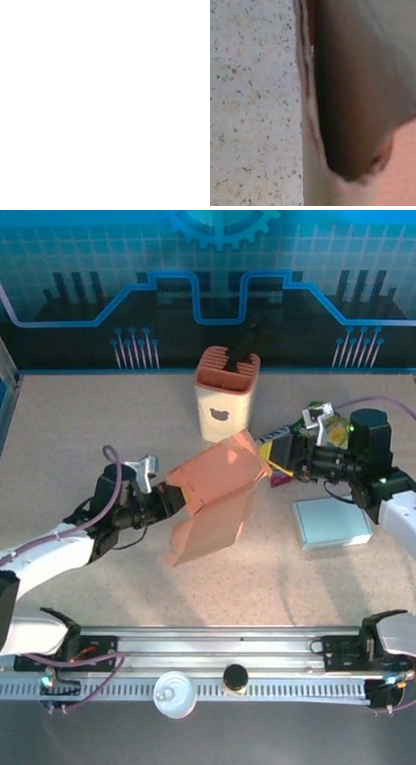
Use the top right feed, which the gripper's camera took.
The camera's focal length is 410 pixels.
point (x=219, y=132) or point (x=297, y=81) nearer to camera

point (x=219, y=132)

What distance is point (x=266, y=122) from the camera at, in millimetres?

242

Does point (x=235, y=11) fall at a range of less than 500 mm from the camera? (Y/N)

Y

If I'm looking through this camera, how far away is point (x=210, y=21), in millimetres?

221

